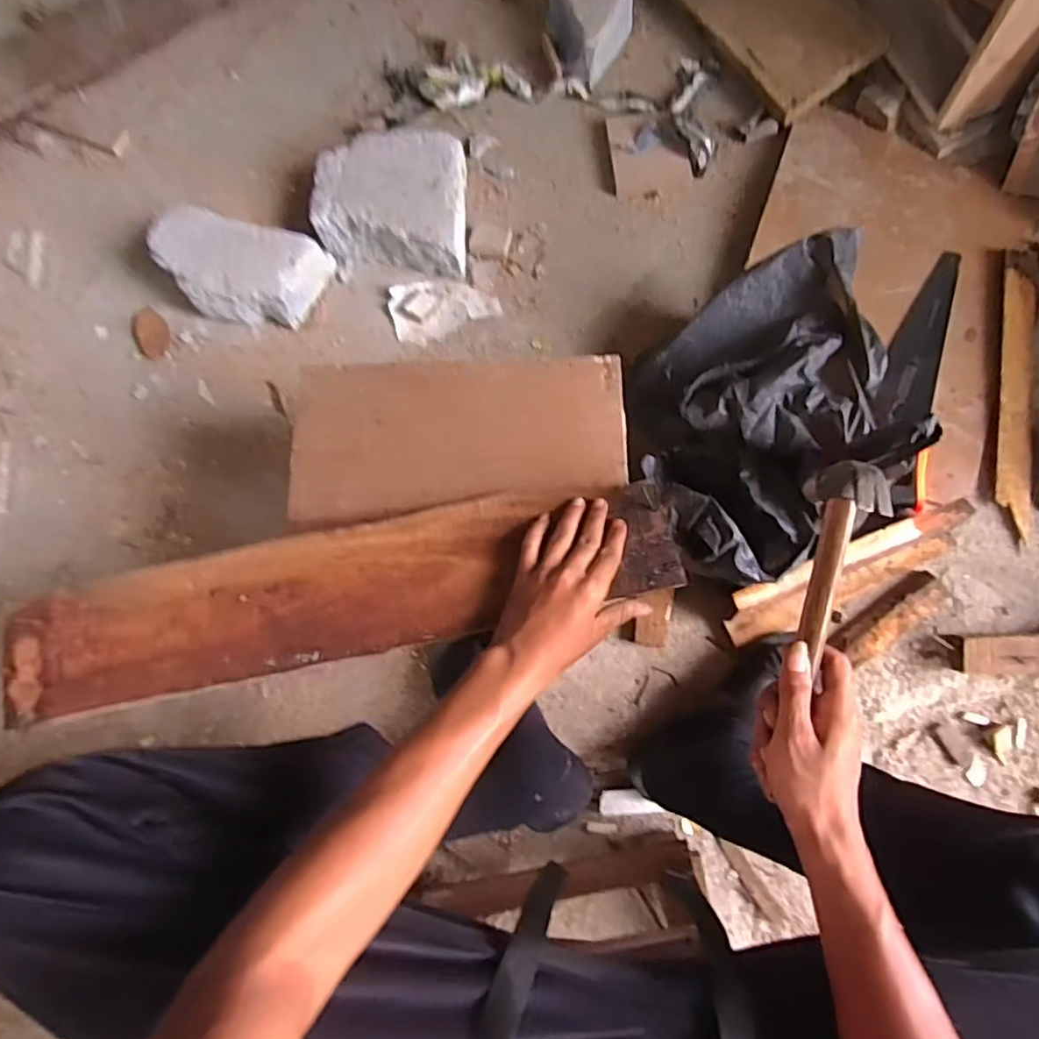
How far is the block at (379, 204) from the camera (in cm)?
87.2
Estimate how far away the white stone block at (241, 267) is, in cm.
84.4
